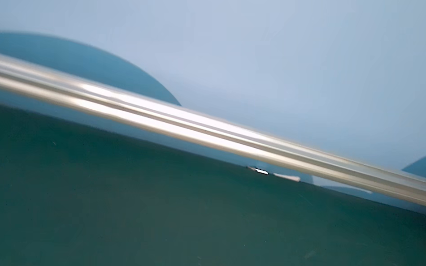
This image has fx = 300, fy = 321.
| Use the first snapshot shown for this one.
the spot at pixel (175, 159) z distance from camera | 45.1 cm. |
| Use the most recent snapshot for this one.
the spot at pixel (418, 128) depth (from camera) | 51.2 cm. |
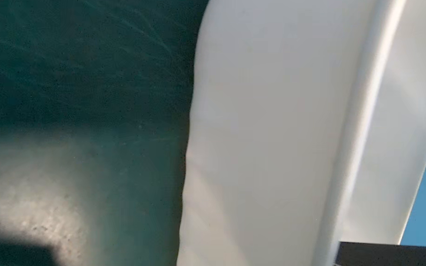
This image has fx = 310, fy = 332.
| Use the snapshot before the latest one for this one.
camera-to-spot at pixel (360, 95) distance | 47.0 cm. |
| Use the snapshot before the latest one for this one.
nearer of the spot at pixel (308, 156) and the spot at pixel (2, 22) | The spot at pixel (2, 22). |
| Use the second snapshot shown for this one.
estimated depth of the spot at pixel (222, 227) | 9.9 cm. |
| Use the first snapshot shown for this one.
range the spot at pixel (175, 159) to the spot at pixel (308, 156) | 18.7 cm. |
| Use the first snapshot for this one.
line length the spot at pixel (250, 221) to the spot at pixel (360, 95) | 22.2 cm. |
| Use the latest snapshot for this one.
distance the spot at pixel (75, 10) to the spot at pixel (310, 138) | 6.5 cm. |
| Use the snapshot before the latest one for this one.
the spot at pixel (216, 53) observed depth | 41.1 cm. |
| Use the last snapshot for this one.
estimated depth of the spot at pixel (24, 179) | 8.2 cm. |
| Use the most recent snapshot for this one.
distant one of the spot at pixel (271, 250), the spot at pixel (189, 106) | The spot at pixel (189, 106). |
